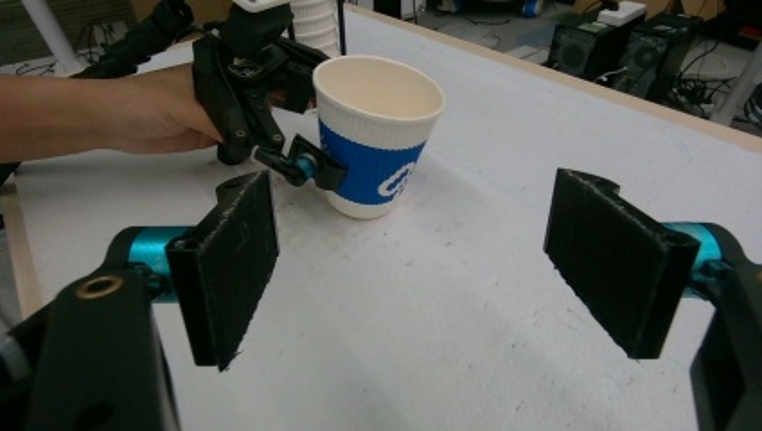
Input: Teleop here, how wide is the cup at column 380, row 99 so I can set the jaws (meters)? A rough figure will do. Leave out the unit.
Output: 0.07
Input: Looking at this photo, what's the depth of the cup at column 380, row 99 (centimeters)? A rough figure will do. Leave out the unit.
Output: 28
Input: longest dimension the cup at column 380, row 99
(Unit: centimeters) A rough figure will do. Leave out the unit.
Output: 11
